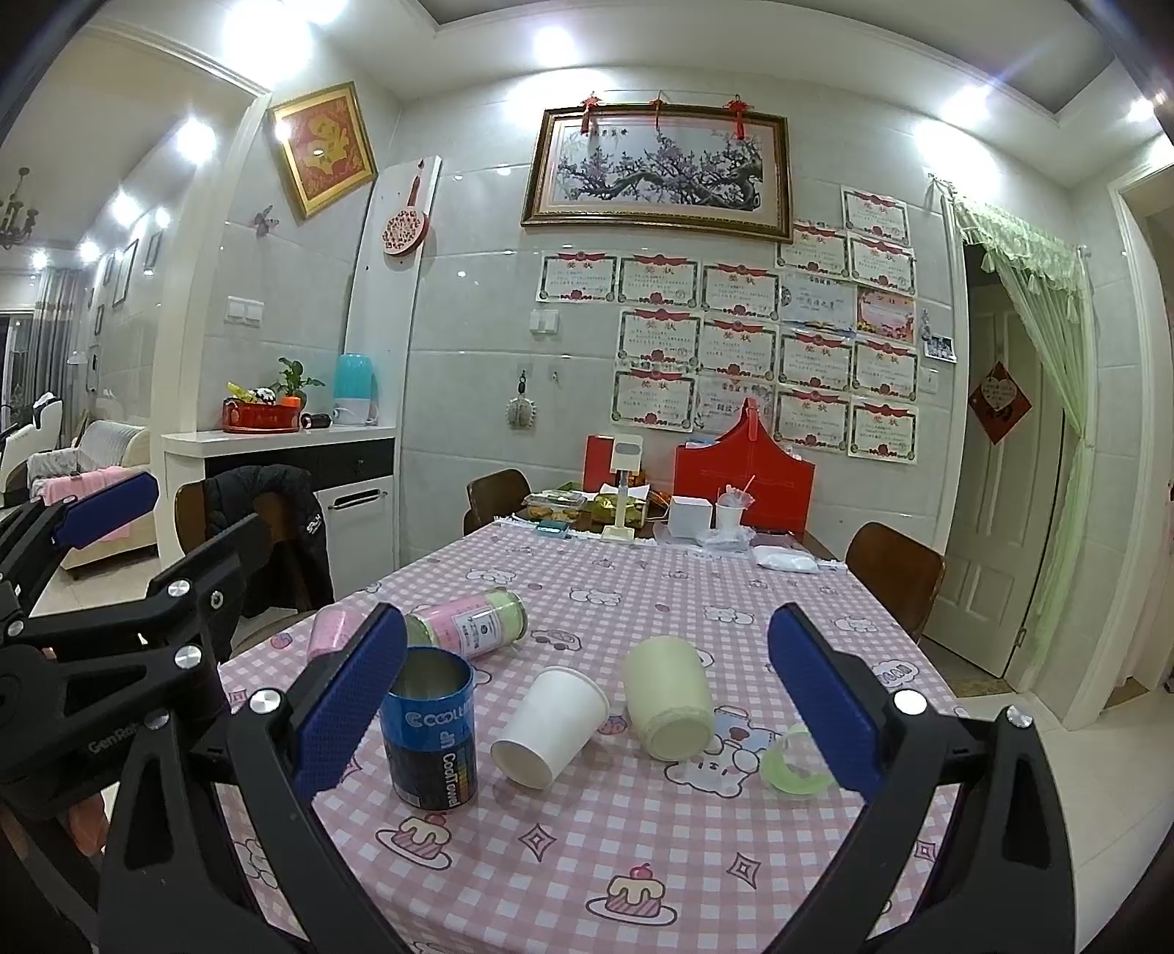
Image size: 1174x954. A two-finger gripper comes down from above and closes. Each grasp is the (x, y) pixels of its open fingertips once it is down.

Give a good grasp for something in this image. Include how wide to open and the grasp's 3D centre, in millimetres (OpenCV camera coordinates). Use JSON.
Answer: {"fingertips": [[507, 713], [596, 744]], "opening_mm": 77, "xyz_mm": [-27, 195, 316]}

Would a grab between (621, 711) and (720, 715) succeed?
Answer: Yes

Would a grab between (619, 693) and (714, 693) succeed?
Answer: Yes

